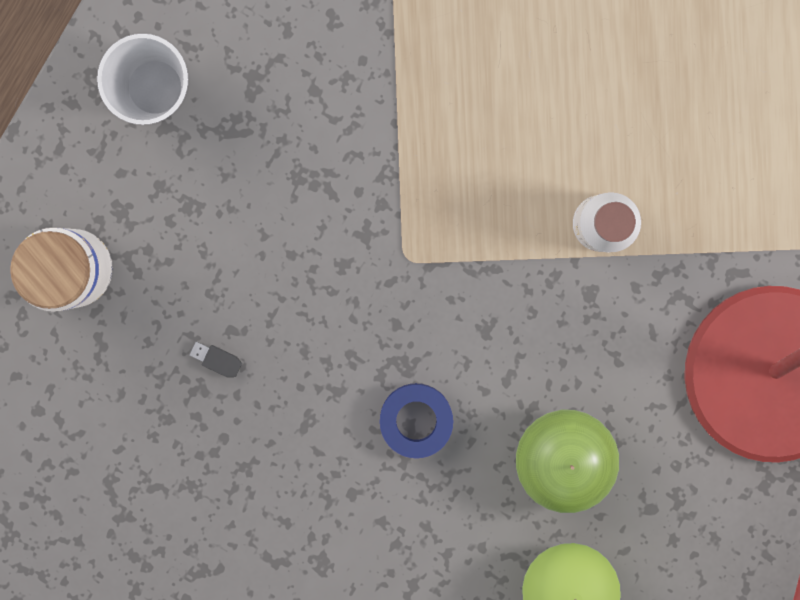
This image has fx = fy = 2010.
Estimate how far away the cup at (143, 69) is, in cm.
151.3
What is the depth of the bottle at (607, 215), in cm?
152.5
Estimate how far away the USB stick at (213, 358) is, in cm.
157.6
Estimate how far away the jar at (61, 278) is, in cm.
147.1
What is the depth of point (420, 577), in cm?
159.9
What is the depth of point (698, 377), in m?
1.576
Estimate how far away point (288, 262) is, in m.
1.591
